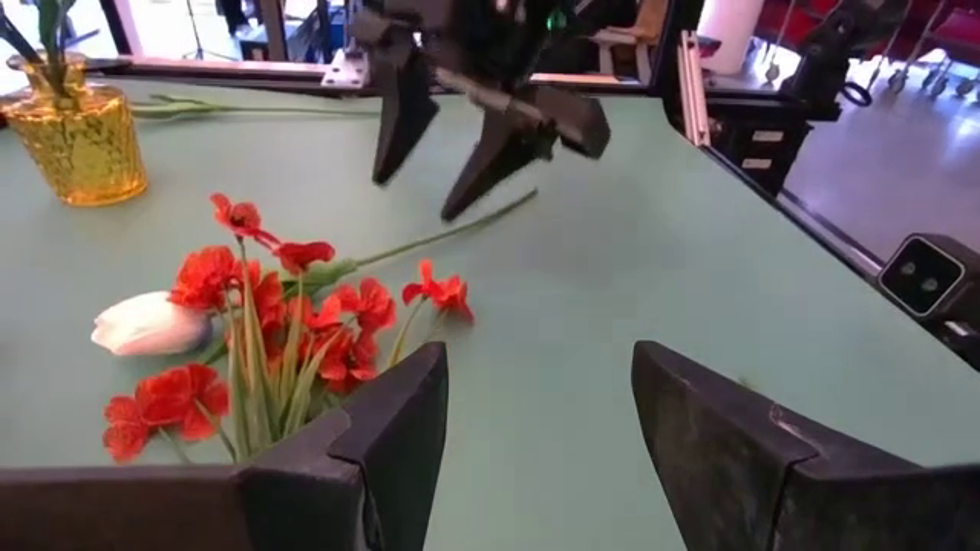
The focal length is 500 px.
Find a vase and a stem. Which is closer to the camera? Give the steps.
Vase: at (72, 124), depth ≈ 34.4 cm
Stem: at (400, 342), depth ≈ 26.1 cm
Compare the depths: 26.1 < 34.4
Closer: stem
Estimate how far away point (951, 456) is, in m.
0.249
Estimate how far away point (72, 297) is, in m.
0.294
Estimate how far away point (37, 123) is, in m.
0.335
